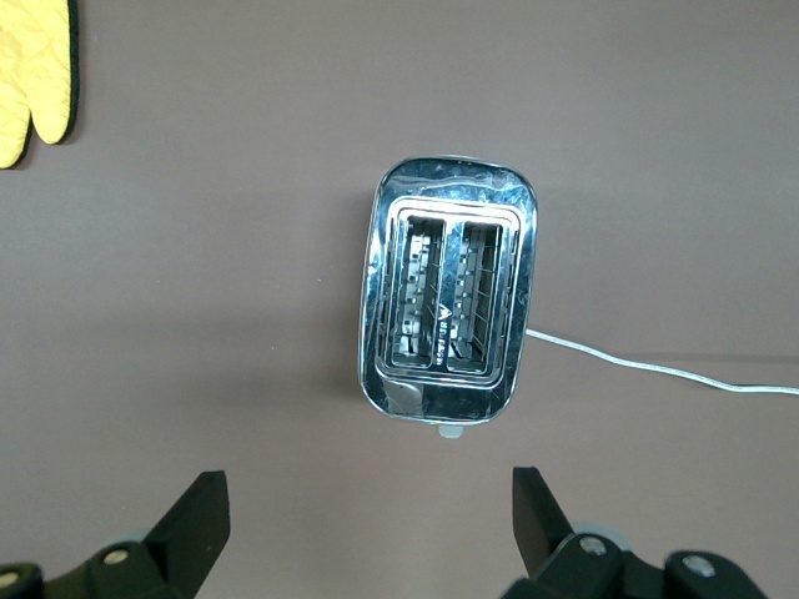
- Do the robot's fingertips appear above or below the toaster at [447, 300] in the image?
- below
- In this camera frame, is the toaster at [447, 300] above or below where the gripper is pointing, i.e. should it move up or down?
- up
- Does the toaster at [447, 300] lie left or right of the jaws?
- right
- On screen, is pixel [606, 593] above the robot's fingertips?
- no
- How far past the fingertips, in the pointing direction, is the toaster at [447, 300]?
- 11.6 in
